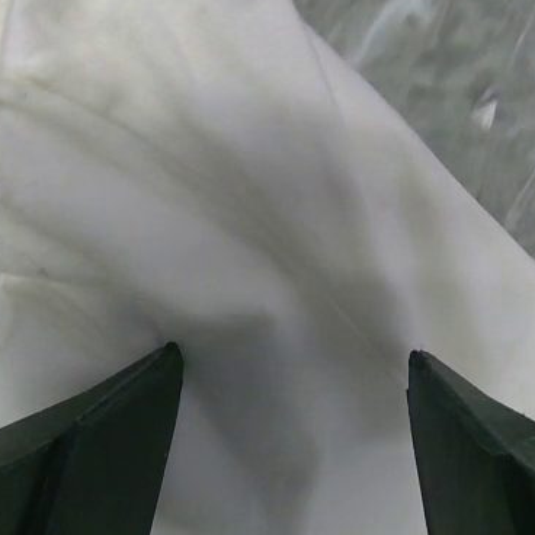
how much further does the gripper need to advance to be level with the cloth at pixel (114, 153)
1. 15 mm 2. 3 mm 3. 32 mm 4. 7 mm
3
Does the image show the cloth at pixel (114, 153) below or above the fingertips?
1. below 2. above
2
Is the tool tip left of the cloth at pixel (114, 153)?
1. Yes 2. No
2
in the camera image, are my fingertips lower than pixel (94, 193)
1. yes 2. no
1
